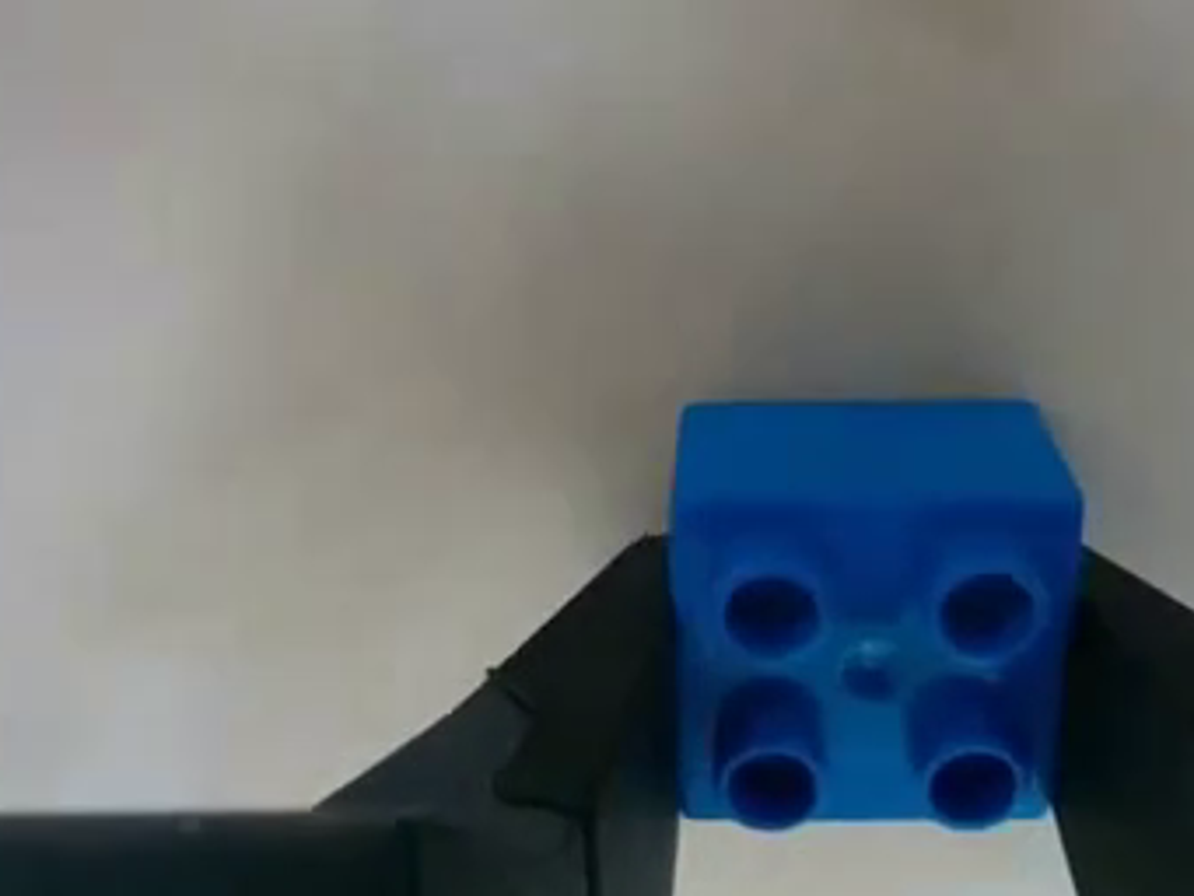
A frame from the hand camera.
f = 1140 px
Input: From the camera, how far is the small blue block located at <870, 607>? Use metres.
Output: 0.088
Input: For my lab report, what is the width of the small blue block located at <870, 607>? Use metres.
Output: 0.030
